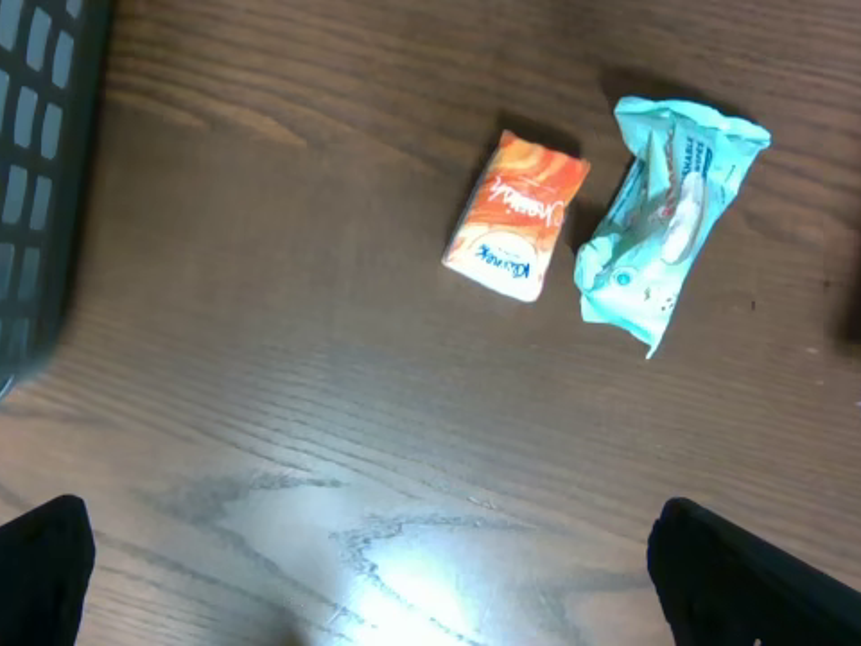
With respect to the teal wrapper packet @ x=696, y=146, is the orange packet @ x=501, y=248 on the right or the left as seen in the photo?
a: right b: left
b: left

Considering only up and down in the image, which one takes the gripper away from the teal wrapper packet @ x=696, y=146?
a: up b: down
b: down

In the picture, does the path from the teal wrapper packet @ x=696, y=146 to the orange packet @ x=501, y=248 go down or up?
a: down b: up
a: down

